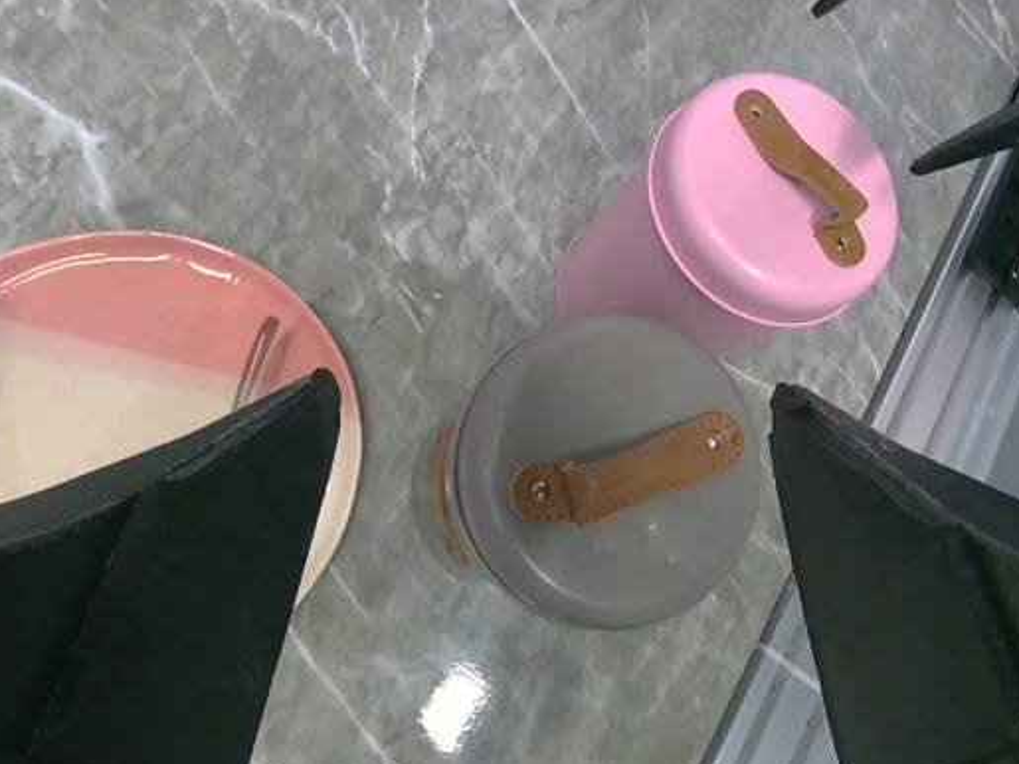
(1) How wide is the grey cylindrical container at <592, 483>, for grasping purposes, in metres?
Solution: Around 0.106 metres, I'd say.
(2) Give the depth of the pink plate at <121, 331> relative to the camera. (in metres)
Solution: Looks like 0.358 metres.
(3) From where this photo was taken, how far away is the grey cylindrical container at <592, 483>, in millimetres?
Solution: Maybe 240 millimetres.
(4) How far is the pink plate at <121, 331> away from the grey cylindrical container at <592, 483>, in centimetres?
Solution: Somewhere around 25.2 centimetres.
